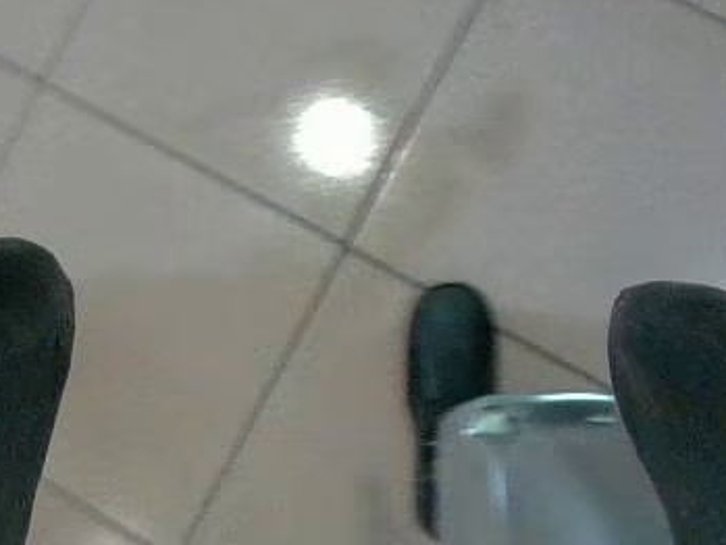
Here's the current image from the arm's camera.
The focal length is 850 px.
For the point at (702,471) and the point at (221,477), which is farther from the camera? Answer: the point at (221,477)
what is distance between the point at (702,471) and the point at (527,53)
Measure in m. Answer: about 0.597 m
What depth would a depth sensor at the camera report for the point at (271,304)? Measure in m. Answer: about 0.669 m
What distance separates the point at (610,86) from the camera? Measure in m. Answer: about 0.642 m
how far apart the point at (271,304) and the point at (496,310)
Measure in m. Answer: about 0.173 m
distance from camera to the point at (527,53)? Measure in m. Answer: about 0.645 m
